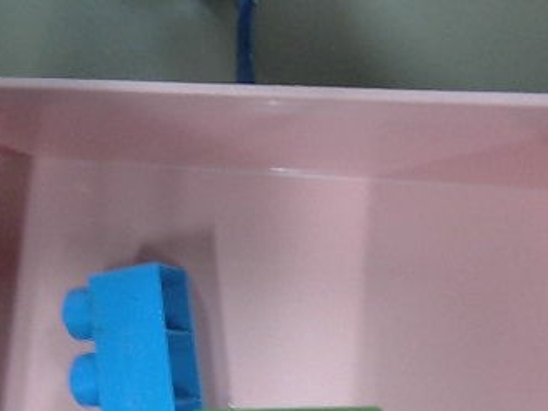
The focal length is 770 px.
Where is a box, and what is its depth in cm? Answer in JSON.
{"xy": [427, 255], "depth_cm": 34.8}
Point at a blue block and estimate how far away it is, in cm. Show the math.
Pixel: (135, 313)
Edges: (68, 380), (197, 365)
Apparent size = √((197 − 68)² + (380 − 365)²) = 130 px
Actual size ≈ 6.1 cm
Distance = focal length × actual size / apparent size = 770 × 6.1 / 130 = 36.1 cm
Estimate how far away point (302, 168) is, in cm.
36.2
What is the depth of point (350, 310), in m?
0.356
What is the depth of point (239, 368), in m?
0.369
